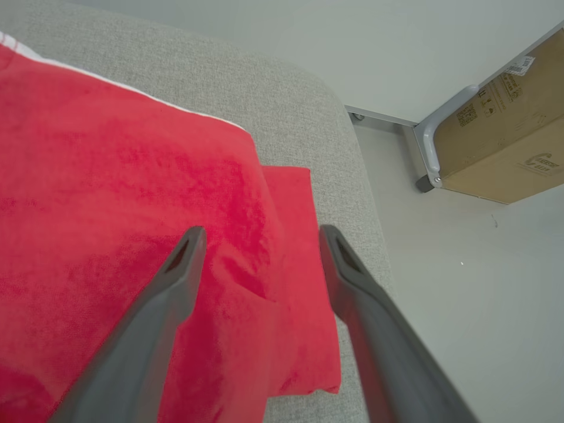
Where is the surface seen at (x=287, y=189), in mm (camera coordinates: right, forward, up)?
(3, 182, 14)

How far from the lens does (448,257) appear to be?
0.807 metres

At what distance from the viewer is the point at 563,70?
638 millimetres

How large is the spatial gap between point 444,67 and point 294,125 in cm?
55.0

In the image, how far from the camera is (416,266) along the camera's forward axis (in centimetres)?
75.3

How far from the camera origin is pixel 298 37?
501 millimetres

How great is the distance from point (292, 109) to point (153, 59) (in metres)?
0.115

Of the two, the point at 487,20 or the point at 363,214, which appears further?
the point at 487,20

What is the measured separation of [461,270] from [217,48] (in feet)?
2.735

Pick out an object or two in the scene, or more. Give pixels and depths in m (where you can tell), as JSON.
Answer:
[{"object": "red garment", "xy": [51, 234]}, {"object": "cardboard box", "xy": [521, 117], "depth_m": 0.701}]

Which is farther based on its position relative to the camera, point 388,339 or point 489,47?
point 489,47

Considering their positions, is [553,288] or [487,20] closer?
[487,20]

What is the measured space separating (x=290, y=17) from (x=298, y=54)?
75 millimetres

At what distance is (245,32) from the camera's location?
18.83 inches

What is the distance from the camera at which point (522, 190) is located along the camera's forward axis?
907 millimetres

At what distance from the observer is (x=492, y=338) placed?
772 mm

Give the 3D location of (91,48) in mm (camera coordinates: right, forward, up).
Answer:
(-125, 173, 108)

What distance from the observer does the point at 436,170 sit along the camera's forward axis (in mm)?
801
